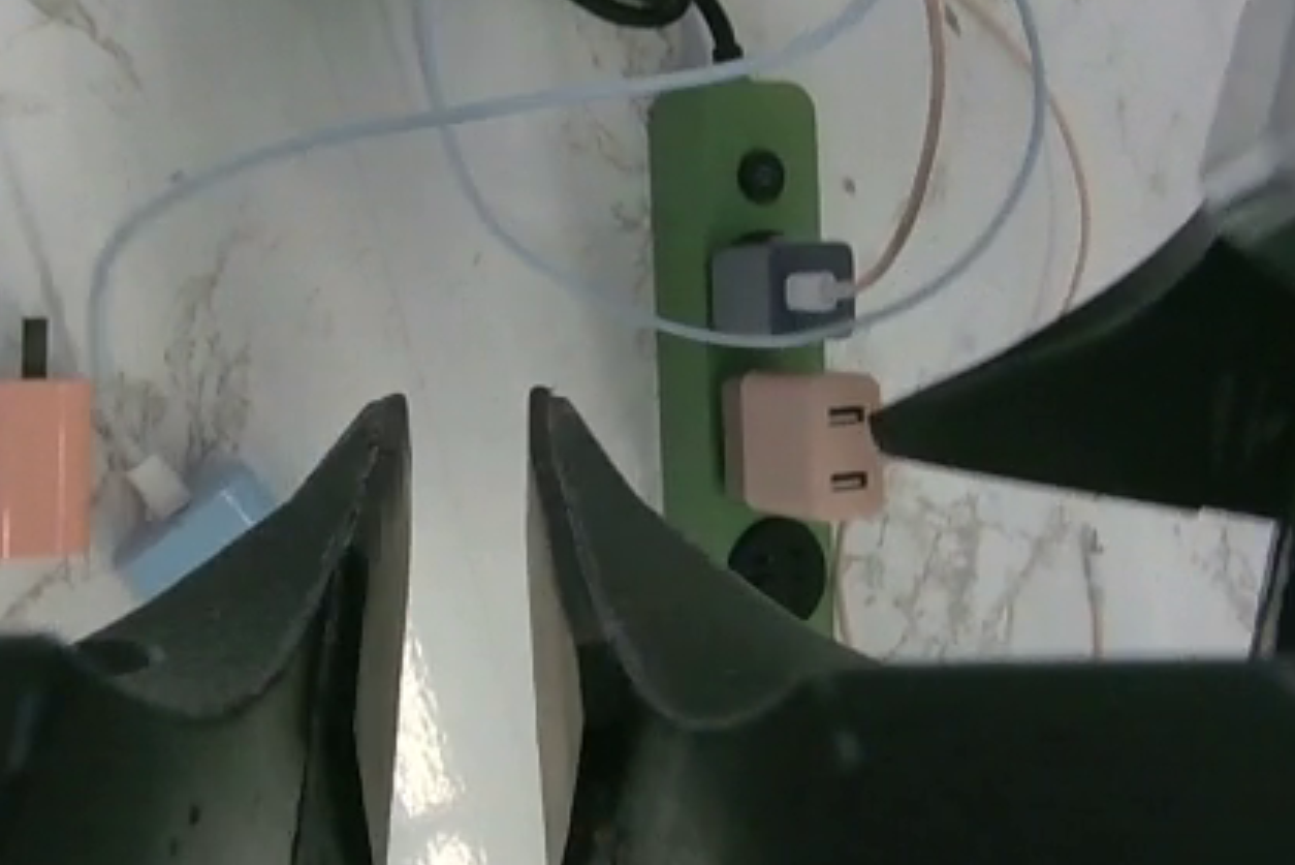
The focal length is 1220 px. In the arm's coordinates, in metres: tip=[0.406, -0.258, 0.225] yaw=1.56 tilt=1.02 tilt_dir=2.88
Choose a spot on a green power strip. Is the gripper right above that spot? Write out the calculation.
Green power strip: pixel (732, 150)
Going straight down, the gripper lands at: (196, 408)
Offset right in the image: about 0.158 m
Offset up in the image: about 0.079 m
Image right, in the arm's axes = (cos(yaw), sin(yaw)) = (cos(1.56), sin(1.56)) = (0.011, 1.000)
Image up, in the arm's axes = (-sin(yaw), cos(yaw)) = (-1.000, 0.011)
Move = offset right * image right + offset up * image up = 0.158 * (0.011, 1.000) + 0.079 * (-1.000, 0.011) = (-0.077, 0.159) m
Target = tip + move = (0.406, -0.258) + (-0.077, 0.159) = (0.329, -0.099) m
Length of the move = sqrt((-0.077)^2 + 0.159^2) = 0.177 m
Lined up (within 0.02 m)? 0.177 >= 0.02, so no
